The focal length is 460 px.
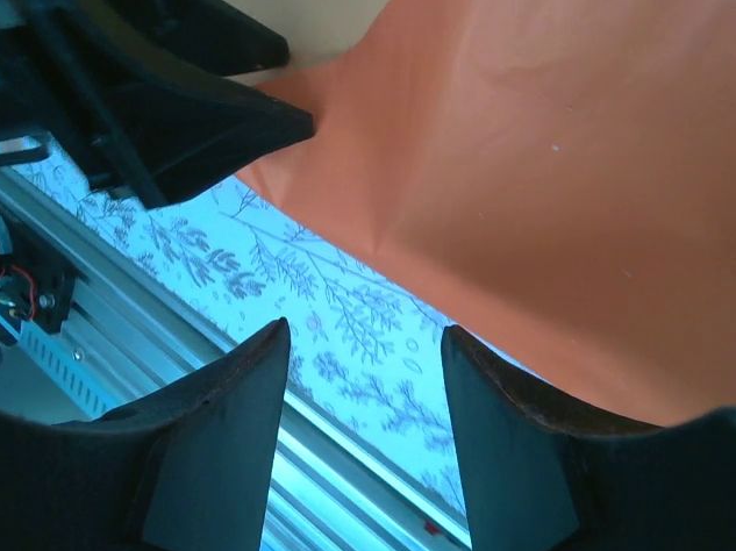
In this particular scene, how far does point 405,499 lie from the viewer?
260mm

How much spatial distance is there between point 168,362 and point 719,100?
1.142ft

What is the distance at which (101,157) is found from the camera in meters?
0.179

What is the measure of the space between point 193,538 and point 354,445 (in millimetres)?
205

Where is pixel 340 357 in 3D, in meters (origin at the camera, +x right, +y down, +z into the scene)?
(-0.016, 0.047, 0.262)

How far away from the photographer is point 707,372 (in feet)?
0.595

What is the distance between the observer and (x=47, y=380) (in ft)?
1.372

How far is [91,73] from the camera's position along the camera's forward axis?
144 millimetres

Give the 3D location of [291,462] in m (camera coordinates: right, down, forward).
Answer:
(-0.050, 0.121, 0.295)

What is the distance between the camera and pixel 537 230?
202 mm

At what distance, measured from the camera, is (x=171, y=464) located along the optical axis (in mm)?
61

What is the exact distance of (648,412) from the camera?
0.193 meters

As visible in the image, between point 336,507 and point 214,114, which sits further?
point 336,507

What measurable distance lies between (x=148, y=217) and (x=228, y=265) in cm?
7.8

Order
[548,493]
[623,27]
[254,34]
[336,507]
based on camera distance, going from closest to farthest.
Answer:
[548,493], [623,27], [254,34], [336,507]

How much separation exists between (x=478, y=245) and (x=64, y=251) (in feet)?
1.110

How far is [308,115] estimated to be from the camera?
8.58 inches

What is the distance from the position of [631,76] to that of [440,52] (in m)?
0.080

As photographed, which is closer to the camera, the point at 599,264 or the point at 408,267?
the point at 599,264

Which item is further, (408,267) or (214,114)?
(408,267)

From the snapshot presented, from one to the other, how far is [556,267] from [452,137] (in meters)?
0.076

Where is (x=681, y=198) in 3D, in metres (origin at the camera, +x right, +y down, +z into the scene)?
(0.122, -0.030, 0.175)

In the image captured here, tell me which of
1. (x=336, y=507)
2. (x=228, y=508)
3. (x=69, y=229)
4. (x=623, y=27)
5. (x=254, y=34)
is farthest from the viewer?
(x=69, y=229)
